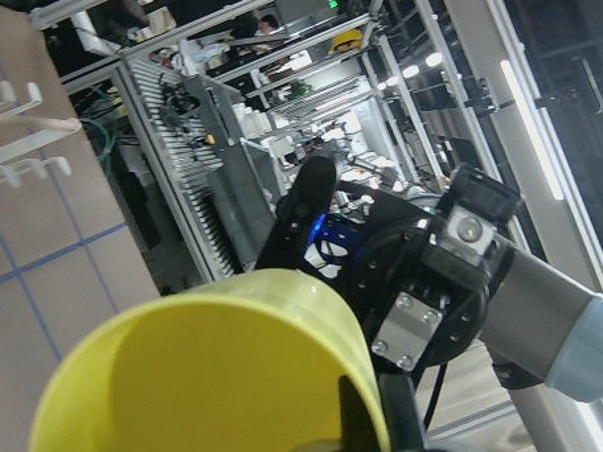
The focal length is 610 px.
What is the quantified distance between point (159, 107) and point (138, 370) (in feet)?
6.125

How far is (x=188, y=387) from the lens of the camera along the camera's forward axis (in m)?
0.197

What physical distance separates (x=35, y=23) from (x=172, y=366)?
127.1 cm

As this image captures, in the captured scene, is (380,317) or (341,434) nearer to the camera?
(341,434)

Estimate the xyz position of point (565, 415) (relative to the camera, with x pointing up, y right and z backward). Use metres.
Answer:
(-0.162, 0.225, -0.522)

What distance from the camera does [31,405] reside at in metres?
0.812

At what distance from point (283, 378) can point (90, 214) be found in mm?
1069

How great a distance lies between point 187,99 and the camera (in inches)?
84.08

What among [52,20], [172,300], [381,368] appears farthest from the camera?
[52,20]

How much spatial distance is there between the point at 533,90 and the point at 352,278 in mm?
1168

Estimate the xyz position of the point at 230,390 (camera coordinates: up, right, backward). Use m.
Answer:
(-0.054, -0.023, -0.205)

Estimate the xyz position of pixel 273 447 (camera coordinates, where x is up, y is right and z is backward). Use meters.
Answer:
(-0.073, -0.009, -0.207)

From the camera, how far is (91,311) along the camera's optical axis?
105.8cm

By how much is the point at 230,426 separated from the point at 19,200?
34.57 inches

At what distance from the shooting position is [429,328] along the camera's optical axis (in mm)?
260

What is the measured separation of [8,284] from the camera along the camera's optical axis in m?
0.862

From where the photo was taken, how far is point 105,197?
1295mm

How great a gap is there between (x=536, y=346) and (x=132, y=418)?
0.318m

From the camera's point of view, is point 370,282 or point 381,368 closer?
point 381,368

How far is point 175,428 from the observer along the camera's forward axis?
0.192 m

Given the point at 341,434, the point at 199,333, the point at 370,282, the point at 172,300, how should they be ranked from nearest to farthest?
the point at 341,434 → the point at 172,300 → the point at 199,333 → the point at 370,282

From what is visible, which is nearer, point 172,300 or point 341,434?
point 341,434

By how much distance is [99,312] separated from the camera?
108.2 cm
